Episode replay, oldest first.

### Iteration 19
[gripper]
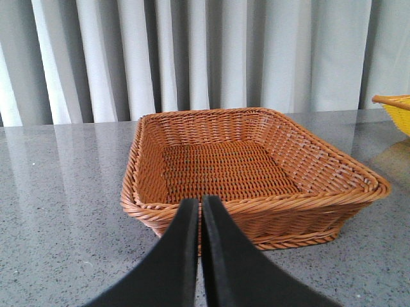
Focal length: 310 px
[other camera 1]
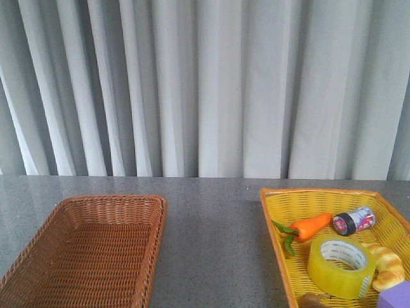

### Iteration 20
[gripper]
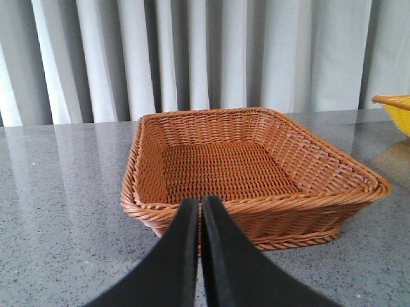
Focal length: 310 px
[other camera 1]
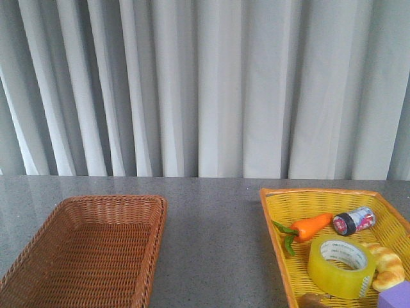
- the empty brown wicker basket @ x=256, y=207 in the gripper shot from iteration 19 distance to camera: 9.8 in
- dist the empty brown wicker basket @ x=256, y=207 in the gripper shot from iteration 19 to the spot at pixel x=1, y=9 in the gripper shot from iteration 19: 26.4 in
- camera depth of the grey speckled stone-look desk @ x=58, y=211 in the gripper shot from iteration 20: 14.7 in
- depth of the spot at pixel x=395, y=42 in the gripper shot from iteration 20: 28.5 in
